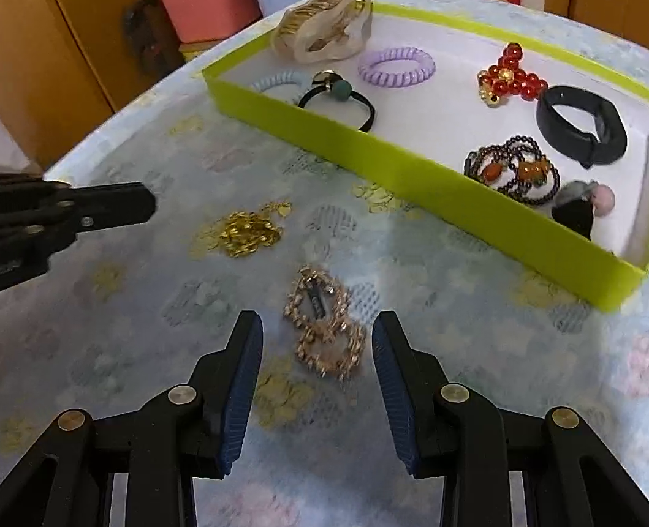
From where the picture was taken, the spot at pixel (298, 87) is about 24.7 cm away.
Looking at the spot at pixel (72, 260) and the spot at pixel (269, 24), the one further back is the spot at pixel (269, 24).
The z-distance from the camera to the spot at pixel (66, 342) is 16.2 cm.
